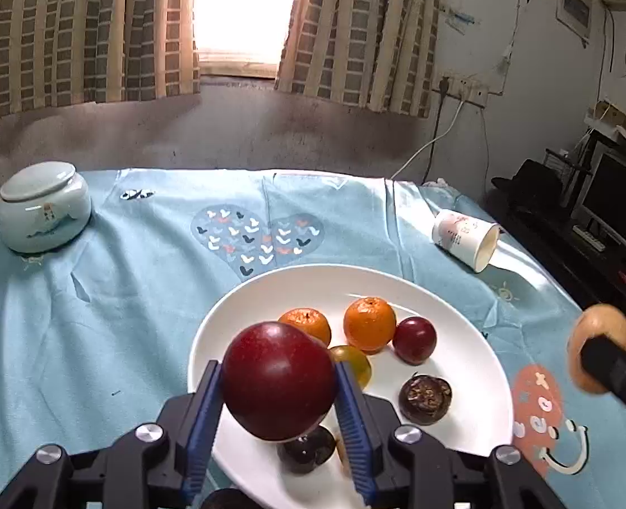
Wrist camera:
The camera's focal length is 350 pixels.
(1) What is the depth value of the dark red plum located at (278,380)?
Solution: Around 96 millimeters
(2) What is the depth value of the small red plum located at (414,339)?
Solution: Around 276 millimeters
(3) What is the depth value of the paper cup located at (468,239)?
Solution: Around 428 millimeters
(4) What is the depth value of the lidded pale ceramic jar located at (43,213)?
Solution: Around 303 millimeters
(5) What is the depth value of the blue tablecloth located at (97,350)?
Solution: Around 238 millimeters
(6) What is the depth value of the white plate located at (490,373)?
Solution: Around 261 millimeters
